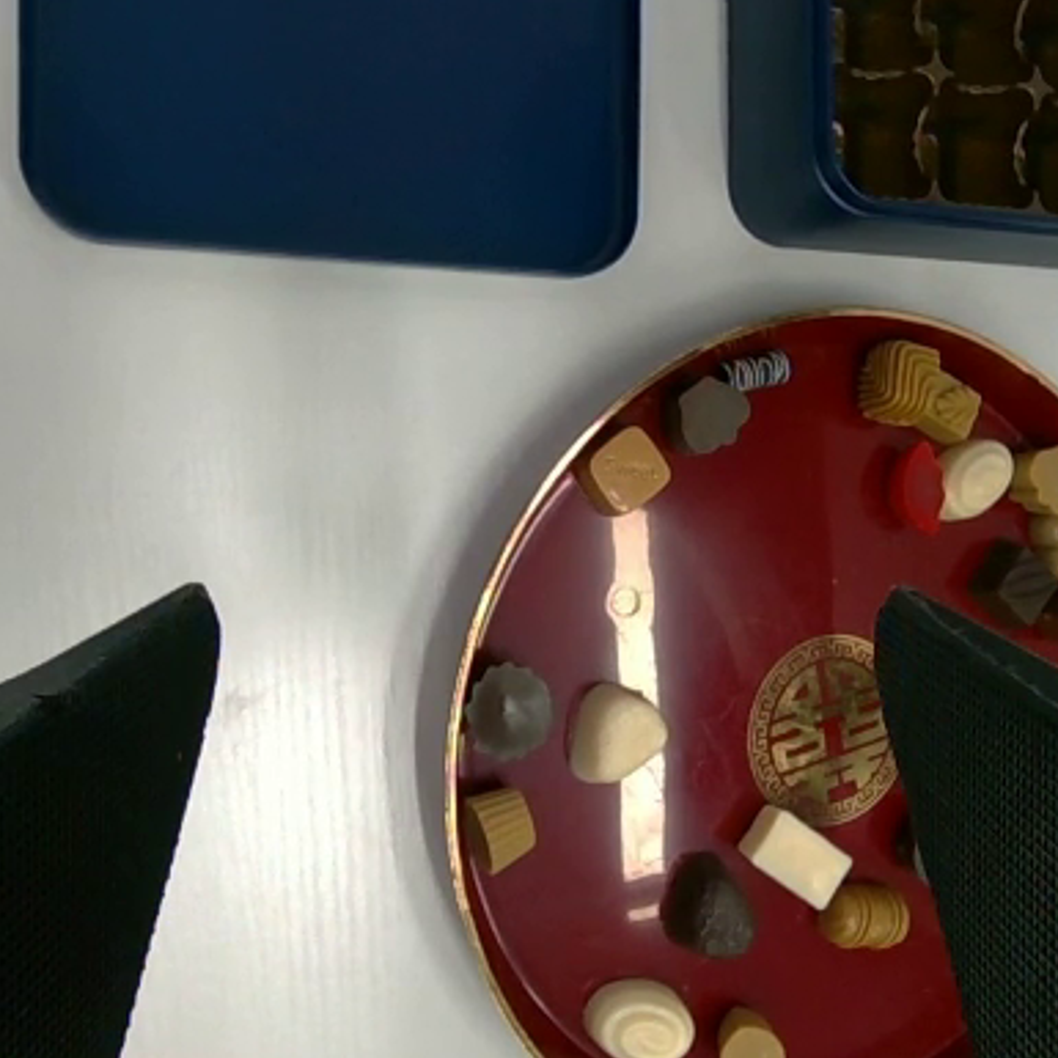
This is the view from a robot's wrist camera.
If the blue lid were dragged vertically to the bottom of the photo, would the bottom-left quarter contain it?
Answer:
Yes
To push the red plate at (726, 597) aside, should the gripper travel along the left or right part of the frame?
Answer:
Right
